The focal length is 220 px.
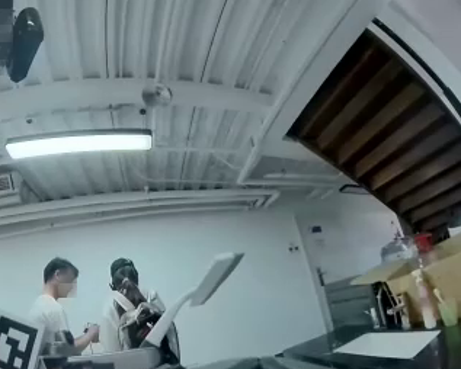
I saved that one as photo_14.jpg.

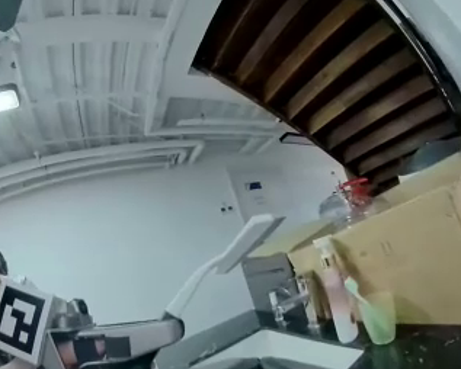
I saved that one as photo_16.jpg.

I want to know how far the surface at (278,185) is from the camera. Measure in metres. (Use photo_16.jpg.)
3.56 m
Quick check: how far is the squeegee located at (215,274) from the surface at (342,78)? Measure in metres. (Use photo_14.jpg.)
2.12 m
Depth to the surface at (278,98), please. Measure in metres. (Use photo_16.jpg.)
2.06 m
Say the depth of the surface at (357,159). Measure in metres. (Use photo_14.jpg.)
2.32 m
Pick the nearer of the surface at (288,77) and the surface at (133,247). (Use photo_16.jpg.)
The surface at (288,77)
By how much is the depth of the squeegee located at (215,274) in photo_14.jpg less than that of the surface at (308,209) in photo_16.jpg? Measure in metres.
3.37 m
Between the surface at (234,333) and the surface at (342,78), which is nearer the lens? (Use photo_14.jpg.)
The surface at (342,78)
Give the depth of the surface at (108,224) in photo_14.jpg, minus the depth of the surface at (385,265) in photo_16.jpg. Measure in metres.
2.32 m
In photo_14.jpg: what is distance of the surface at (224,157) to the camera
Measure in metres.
2.77 m
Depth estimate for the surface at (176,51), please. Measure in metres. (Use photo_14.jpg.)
1.61 m
